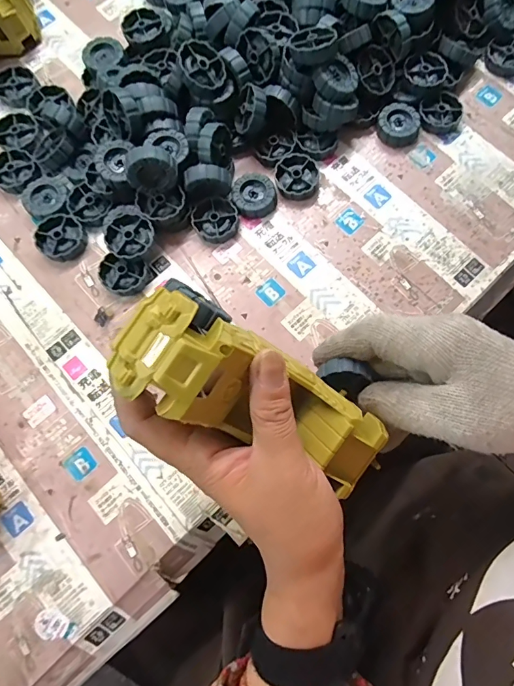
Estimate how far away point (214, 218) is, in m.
0.359
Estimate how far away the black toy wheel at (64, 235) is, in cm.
35.8
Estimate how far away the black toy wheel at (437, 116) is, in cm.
38.7
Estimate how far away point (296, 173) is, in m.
0.368
